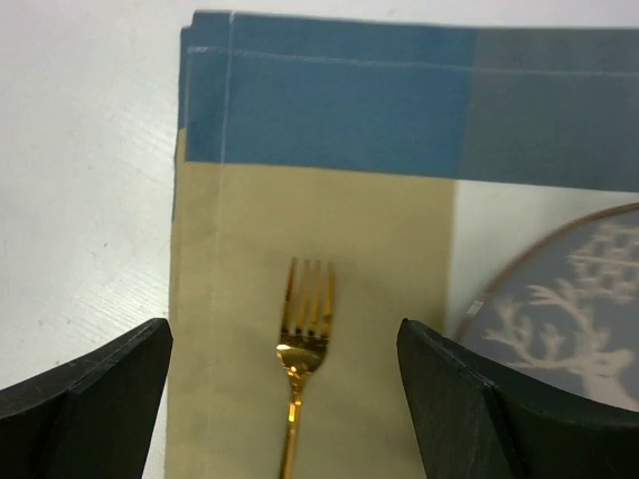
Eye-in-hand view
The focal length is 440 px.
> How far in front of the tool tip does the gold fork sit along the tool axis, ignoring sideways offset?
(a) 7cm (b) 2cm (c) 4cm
c
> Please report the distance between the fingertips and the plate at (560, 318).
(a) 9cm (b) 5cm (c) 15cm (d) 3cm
c
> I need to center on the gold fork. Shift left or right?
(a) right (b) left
a
